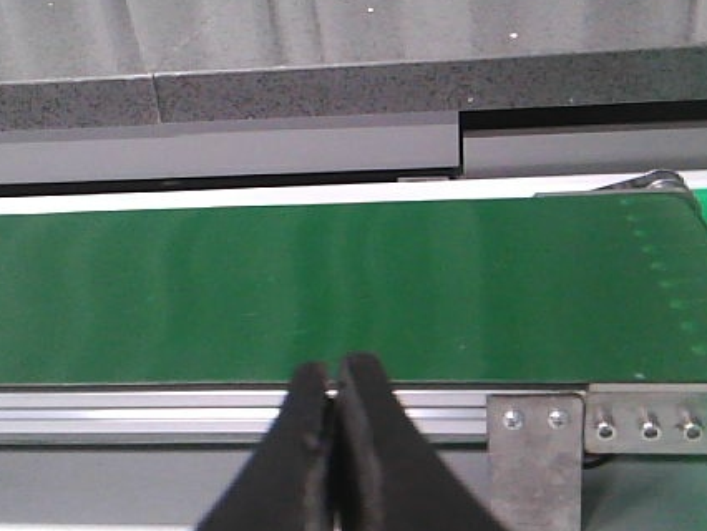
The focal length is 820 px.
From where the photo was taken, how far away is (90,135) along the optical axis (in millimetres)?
628

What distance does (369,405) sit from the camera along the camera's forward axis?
0.10m

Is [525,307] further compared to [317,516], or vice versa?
[525,307]

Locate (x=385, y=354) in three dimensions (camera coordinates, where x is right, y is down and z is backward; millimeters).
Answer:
(12, 34, -322)

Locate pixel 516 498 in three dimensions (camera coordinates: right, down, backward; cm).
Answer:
(6.2, 8.8, -32.4)

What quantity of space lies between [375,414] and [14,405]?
0.27 meters

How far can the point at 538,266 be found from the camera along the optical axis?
0.37m

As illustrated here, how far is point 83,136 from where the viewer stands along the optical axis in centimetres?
62.9

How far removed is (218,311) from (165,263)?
54 mm

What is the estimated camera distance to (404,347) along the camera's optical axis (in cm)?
32.6

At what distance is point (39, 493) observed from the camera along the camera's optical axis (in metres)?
0.37

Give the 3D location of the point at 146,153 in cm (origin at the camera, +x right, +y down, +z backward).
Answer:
(-16.3, -8.8, -63.4)

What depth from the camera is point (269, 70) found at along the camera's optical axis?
0.58 meters

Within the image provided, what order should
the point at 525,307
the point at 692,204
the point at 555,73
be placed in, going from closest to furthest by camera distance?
1. the point at 525,307
2. the point at 692,204
3. the point at 555,73

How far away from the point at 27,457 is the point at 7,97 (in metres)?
0.32

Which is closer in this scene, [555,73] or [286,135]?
[555,73]

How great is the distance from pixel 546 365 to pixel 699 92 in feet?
1.11

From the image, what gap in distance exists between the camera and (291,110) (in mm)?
590

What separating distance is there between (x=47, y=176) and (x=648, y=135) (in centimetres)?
46.4

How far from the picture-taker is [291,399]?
0.10 m

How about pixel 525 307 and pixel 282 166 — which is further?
pixel 282 166

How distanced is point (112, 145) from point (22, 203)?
0.09 m

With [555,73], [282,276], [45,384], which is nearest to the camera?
[45,384]
